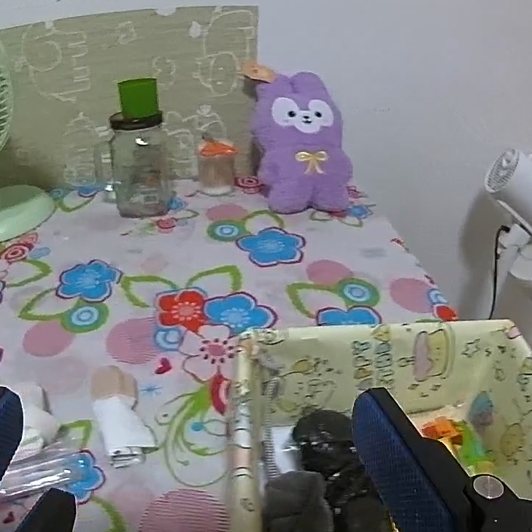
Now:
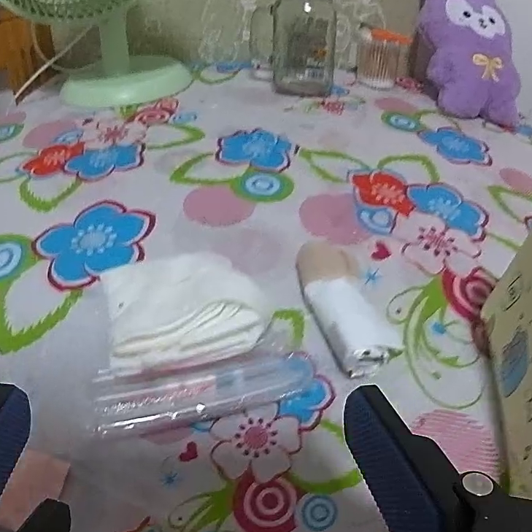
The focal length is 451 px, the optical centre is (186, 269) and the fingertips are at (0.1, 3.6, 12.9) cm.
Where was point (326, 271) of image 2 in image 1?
[105, 392]
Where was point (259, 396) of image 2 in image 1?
[46, 482]
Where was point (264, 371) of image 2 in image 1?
[52, 465]
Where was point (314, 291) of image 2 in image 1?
[96, 407]
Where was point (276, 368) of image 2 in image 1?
[61, 463]
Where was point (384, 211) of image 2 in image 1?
[176, 329]
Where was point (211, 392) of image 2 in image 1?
[17, 480]
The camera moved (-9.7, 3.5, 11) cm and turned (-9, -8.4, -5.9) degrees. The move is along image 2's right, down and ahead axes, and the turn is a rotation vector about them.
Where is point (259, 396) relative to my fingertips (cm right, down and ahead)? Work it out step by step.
Match in image 1: (46, 482)
Lens distortion: too large to triangulate
Depth ≈ 19.0 cm
Right of the camera ≈ 3.2 cm
Down from the camera ≈ 5.5 cm
Offset = (right, down, depth) - fingertips = (3.2, 5.5, 19.0) - (0.1, 3.6, 12.9) = (3.1, 1.9, 6.1) cm
If I closed now, would that point be between the fingertips? no
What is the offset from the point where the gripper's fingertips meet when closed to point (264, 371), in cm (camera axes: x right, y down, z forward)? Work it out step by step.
Match in image 1: (52, 465)
Lens distortion: too large to triangulate
Depth ≈ 19.4 cm
Right of the camera ≈ 3.5 cm
Down from the camera ≈ 4.5 cm
Offset = (right, down, depth) - fingertips = (3.5, 4.5, 19.4) - (0.1, 3.6, 12.9) = (3.4, 0.9, 6.5) cm
If I closed now, would that point be between the fingertips? no
